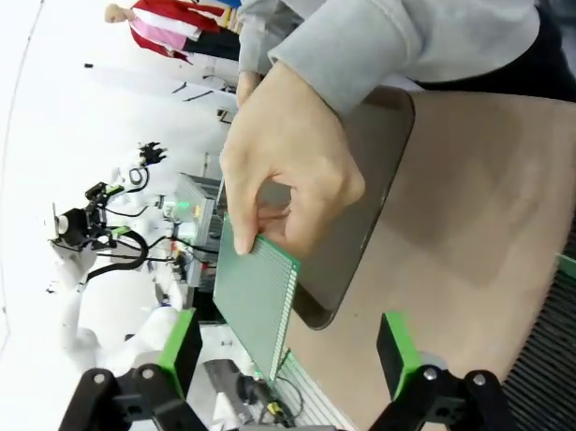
What is the true 3D distance from pixel (229, 46) to pixel (121, 328)?
Answer: 2.986 m
What is the true 3D distance from pixel (450, 201) to pixel (391, 32)?
Answer: 0.311 m
What is the true 3D distance from pixel (265, 171) to pixel (51, 124)?
Answer: 3.065 m
4.8 m — is pixel (121, 328) closer than that to the camera? (yes/no)
Answer: yes
